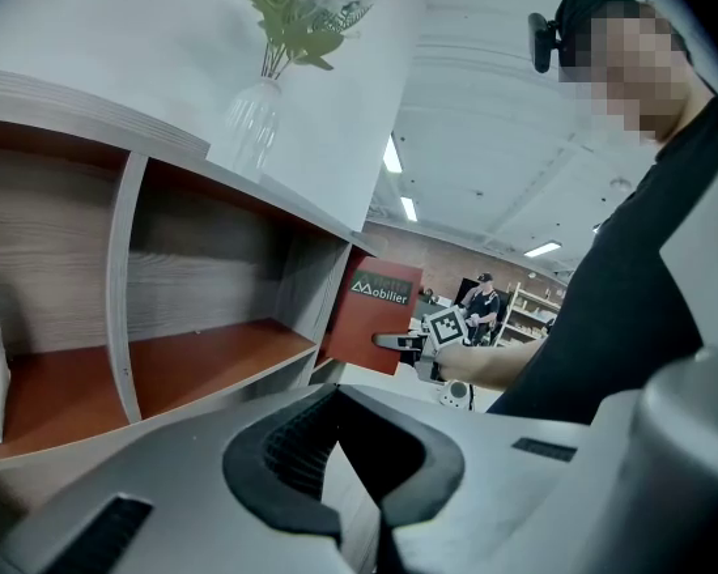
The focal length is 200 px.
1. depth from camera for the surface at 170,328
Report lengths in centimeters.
The depth is 20.6cm.
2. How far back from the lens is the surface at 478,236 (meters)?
4.448m from the camera.
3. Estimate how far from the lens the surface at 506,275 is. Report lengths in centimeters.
468.7cm or so.
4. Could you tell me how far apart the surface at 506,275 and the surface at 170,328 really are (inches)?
Somewhere around 242.3in.
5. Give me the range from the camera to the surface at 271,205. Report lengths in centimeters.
17.5cm or so.
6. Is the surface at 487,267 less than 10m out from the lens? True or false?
true
